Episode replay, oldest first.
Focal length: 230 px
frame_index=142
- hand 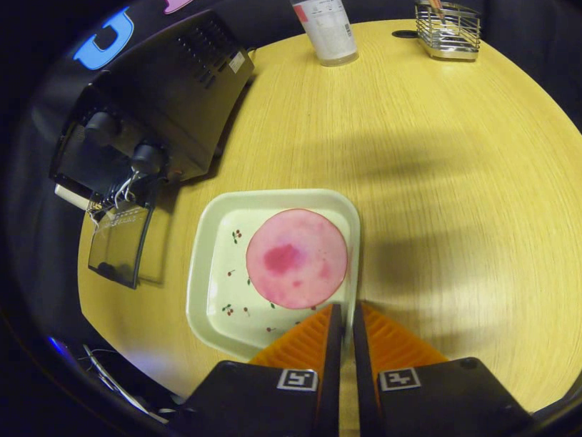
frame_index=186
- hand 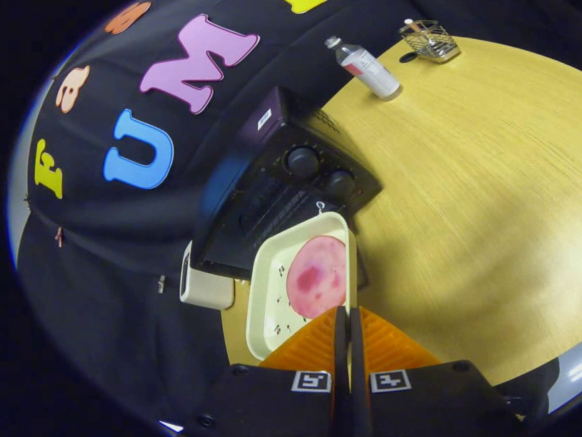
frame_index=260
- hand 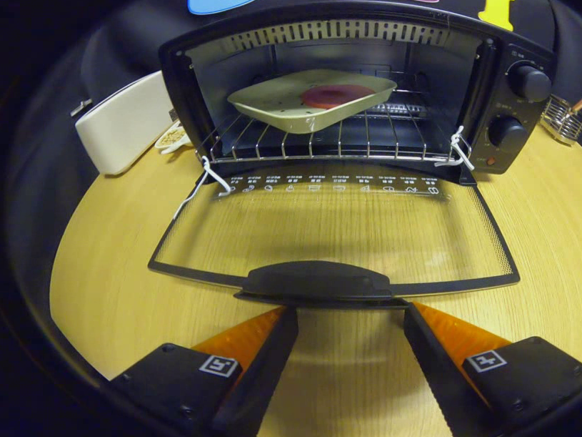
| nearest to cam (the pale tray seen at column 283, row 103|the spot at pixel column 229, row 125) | pale tray seen at column 283, row 103 |
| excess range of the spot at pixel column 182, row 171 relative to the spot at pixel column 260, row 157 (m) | 0.084 |
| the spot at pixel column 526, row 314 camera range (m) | 0.102 |
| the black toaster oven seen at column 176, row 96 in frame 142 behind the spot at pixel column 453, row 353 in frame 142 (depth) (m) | 0.081 |
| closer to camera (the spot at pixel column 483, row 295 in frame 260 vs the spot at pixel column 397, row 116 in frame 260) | spot at pixel column 483, row 295 in frame 260 |
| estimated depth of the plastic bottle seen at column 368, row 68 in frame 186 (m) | 0.328 |
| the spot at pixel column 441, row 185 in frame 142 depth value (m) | 0.148 |
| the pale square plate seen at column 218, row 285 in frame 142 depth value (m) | 0.210 |
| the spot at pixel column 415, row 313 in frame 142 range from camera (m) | 0.130 |
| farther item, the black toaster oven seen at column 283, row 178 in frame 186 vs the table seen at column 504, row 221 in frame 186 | black toaster oven |
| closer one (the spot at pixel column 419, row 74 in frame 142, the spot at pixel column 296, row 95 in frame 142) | spot at pixel column 419, row 74 in frame 142 |
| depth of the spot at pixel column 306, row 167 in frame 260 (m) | 0.257 |
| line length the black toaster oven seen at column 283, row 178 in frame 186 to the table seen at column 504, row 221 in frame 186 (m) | 0.264 |
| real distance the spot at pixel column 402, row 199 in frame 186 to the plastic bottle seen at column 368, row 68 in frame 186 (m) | 0.289 |
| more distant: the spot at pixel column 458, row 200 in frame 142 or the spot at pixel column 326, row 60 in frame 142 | spot at pixel column 326, row 60 in frame 142 |
